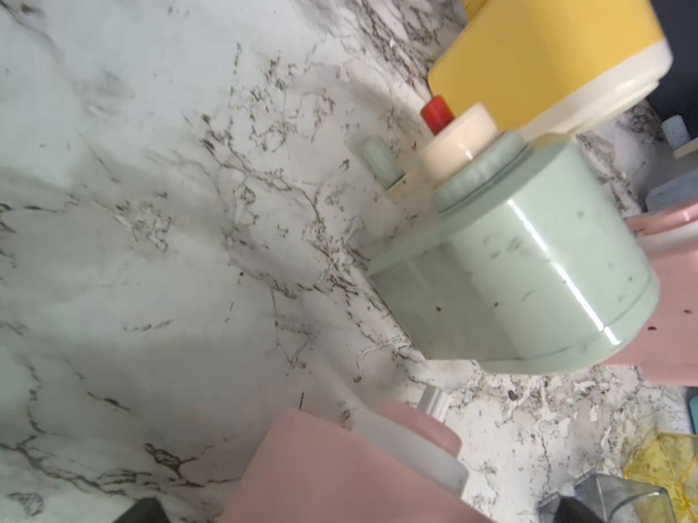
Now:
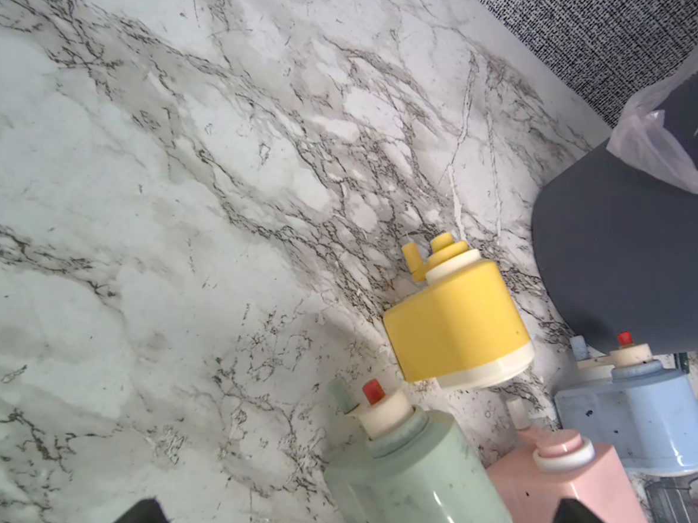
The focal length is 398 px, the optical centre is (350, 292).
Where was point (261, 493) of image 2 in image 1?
[287, 293]
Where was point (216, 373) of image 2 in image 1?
[206, 135]
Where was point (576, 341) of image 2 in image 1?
[672, 123]
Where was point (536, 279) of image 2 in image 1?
hidden
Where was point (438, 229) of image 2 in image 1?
out of view
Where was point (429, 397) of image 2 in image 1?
hidden
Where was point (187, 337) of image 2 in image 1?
[157, 83]
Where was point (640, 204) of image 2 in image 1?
out of view
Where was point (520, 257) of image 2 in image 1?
hidden
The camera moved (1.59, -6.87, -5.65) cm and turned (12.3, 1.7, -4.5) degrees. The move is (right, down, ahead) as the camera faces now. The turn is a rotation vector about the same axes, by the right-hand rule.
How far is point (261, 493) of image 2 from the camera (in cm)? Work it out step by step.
Same point in image 1: (287, 293)
Lens distortion: small, but non-square pixels can throw off triangulation
Depth by eye ≈ 21.2 cm
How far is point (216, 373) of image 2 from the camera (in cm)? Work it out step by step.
Same point in image 1: (206, 135)
Lens distortion: small, but non-square pixels can throw off triangulation
Depth by eye ≈ 21.8 cm
